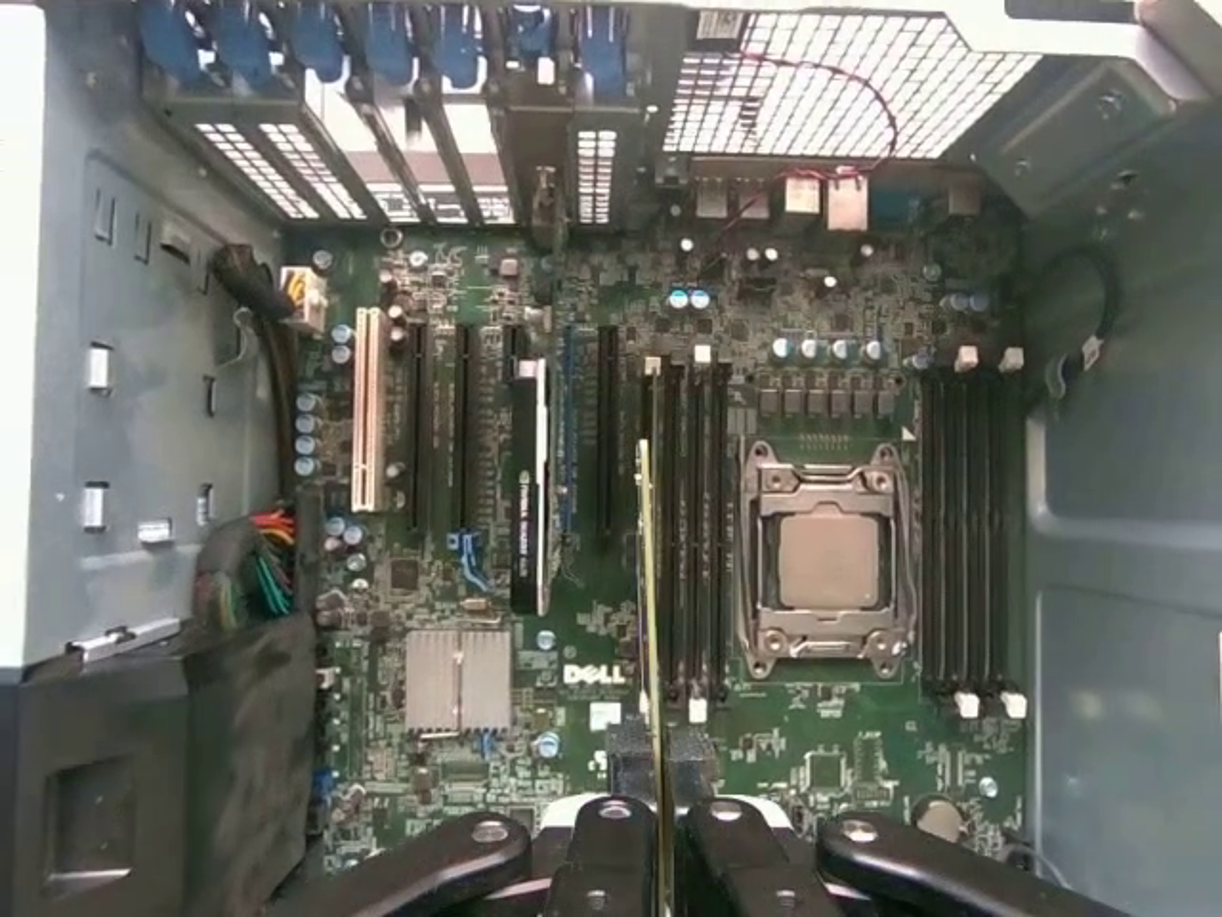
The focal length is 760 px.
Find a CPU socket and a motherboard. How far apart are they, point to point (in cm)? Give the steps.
CPU socket: pixel (825, 558), depth ≈ 32.5 cm
Motherboard: pixel (485, 381), depth ≈ 33.0 cm
Gap in the image plane ≈ 16.5 cm
Depth gap = 33.0 − 32.5 = 0.5 cm
Straight-line distance = √(gap in the image plane² + depth gap²) = √(16.5² + 0.5²) = 16.5 cm
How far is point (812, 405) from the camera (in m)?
0.33
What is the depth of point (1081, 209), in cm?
28.0
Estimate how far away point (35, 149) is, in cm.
18.4
